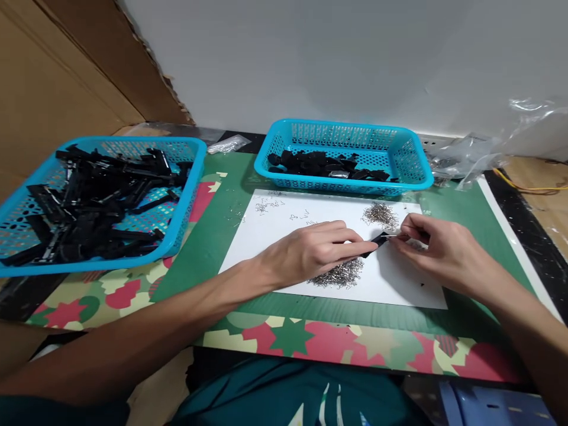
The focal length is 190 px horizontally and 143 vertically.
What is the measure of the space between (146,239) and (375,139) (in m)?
0.459

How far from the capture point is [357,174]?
283mm

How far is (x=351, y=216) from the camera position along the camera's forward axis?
0.302 m

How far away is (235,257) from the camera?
27.7cm

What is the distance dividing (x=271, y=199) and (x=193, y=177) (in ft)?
0.400

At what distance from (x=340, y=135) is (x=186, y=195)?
1.069 feet

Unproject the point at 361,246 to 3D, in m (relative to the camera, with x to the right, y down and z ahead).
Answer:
(0.089, 0.051, 0.206)

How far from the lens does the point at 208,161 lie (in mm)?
404

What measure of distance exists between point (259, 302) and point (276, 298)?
0.069ft

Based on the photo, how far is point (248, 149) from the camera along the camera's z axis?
429 mm

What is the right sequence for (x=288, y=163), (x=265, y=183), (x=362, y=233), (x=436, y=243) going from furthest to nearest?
(x=265, y=183), (x=288, y=163), (x=362, y=233), (x=436, y=243)

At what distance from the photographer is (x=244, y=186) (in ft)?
1.166

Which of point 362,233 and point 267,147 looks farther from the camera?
point 267,147

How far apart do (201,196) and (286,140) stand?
229 millimetres

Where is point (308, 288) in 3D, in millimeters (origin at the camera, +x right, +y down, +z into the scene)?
(33, 129, 243)

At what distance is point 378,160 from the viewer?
0.382m

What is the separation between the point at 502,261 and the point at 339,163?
1.043ft

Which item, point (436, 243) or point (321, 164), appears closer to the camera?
point (436, 243)

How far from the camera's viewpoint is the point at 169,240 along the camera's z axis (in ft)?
0.767

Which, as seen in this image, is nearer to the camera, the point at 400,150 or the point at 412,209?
the point at 412,209

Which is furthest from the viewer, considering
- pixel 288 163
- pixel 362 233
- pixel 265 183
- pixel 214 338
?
pixel 265 183

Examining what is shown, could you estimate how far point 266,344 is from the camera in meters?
0.216

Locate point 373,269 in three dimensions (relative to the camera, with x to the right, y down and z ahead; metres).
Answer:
(0.125, 0.105, 0.251)
